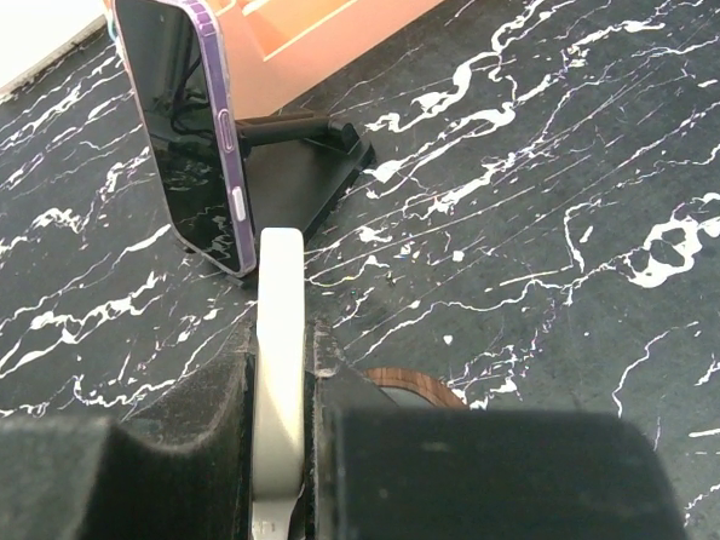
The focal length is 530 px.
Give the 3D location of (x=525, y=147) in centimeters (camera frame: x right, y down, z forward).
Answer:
(9.6, -7.2, 31.6)

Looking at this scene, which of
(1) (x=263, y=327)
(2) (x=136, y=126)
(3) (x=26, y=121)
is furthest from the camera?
(3) (x=26, y=121)

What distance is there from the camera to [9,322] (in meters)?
0.38

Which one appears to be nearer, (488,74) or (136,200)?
(488,74)

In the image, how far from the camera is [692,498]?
0.21 meters

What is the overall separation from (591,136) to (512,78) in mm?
70

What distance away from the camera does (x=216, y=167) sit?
256mm

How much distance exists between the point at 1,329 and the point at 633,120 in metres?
0.45

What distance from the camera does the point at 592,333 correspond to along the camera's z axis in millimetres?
254

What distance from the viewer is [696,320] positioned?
245mm

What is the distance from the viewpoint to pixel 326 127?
335 millimetres

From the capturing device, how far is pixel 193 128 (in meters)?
0.25

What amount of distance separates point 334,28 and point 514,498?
393 mm

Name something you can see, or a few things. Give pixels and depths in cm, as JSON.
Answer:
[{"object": "purple-cased phone", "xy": [186, 128], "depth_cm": 25.5}, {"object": "black stand", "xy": [314, 165], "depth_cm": 35.0}]

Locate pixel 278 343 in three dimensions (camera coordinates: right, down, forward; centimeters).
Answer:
(-1.9, 1.7, 12.0)

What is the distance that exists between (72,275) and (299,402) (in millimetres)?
363

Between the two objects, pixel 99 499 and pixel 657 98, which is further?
pixel 657 98

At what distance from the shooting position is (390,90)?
0.37 metres
